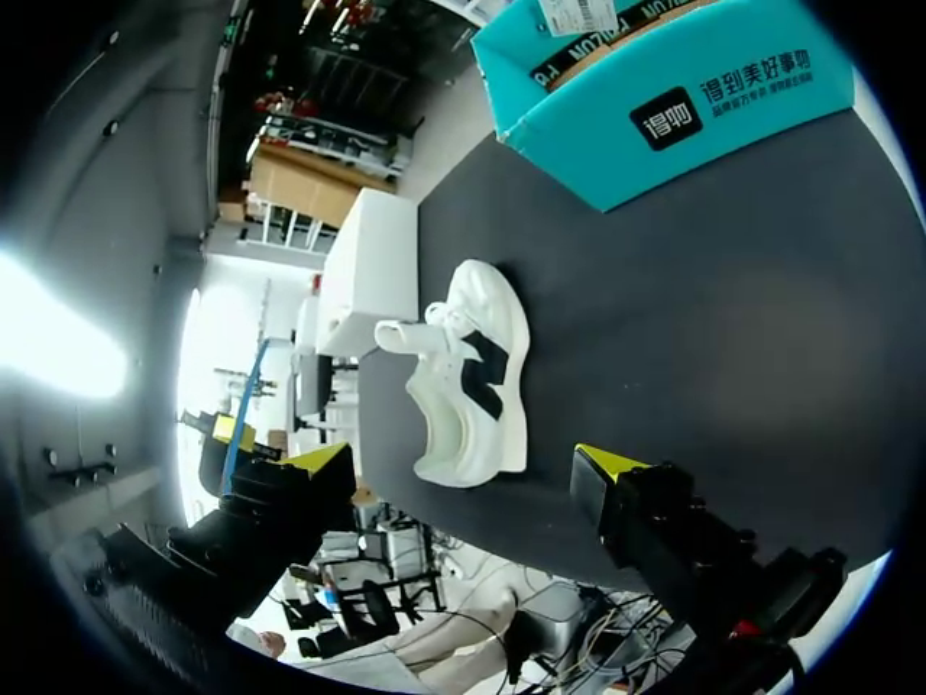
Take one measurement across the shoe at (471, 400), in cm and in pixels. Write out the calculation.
Physical size ≈ 21.0 cm
Edge pixels: (443, 302), (494, 475)
Apparent size = √((494 - 443)² + (475 - 302)²) = 180 px
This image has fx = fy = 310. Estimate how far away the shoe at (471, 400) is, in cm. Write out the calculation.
Distance = focal length × physical size / apparent size = 310 × 21.0 / 180 = 36.2 cm
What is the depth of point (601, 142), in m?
0.196
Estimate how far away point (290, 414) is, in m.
2.791
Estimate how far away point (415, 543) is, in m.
1.708
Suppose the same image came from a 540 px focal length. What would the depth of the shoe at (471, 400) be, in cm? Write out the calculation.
Distance = focal length × physical size / apparent size = 540 × 21.0 / 180 = 63.0 cm
